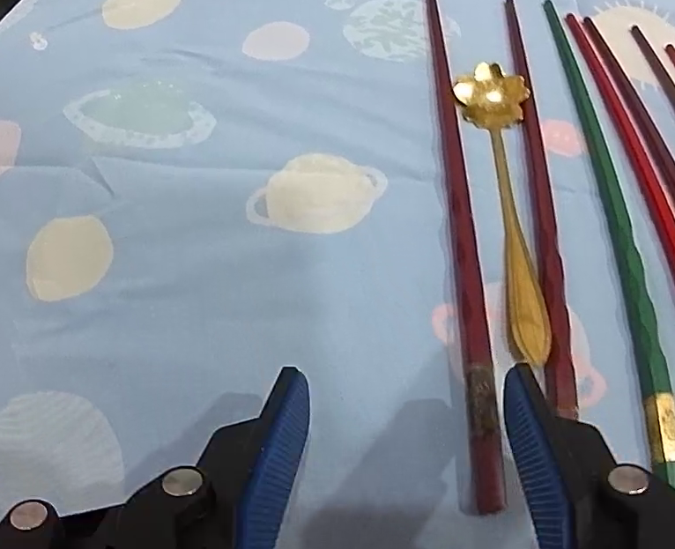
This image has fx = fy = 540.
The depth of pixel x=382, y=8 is 23.2 cm.
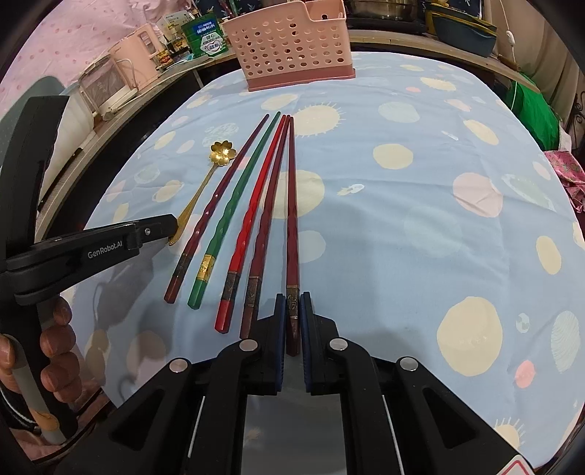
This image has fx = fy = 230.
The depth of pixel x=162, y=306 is 15.0 cm.
